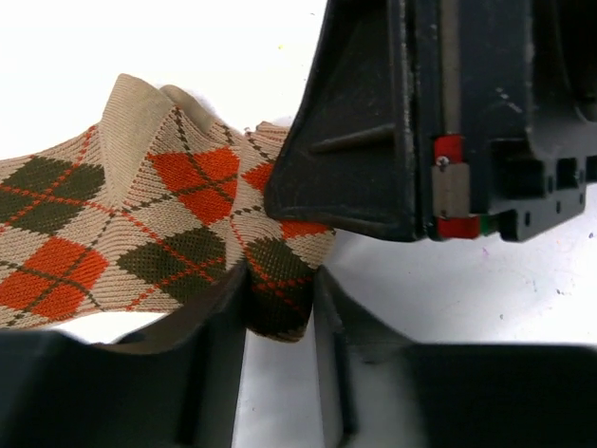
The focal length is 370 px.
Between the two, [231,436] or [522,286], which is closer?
[231,436]

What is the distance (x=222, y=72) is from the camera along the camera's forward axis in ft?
0.58

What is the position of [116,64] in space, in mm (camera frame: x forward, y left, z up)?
(174, 86, 76)

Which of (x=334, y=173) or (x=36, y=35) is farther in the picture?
(x=36, y=35)

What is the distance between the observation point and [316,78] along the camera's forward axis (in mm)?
109

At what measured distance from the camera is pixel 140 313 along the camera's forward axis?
0.16 m

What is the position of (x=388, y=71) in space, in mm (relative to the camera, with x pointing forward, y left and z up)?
(90, -22, 37)

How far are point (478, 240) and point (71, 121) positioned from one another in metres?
0.20

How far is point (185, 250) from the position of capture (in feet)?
0.51

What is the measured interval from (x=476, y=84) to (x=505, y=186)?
1.8 cm

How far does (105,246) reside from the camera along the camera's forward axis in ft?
0.50

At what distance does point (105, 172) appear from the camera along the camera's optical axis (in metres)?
0.16

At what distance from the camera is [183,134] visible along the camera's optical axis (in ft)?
0.52

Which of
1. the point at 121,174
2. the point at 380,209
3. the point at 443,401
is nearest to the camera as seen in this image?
the point at 443,401

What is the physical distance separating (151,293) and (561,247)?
7.31 inches

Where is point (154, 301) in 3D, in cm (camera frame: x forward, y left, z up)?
(15.2, 6.0, -3.2)

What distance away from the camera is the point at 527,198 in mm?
65

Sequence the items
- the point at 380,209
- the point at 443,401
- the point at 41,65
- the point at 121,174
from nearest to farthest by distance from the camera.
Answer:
the point at 443,401 → the point at 380,209 → the point at 121,174 → the point at 41,65

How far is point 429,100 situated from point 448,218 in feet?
0.08

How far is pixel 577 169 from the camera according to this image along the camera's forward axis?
73mm

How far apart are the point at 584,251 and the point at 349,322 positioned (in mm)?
150

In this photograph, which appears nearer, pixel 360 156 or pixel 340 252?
pixel 360 156

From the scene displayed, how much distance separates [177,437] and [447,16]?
90mm
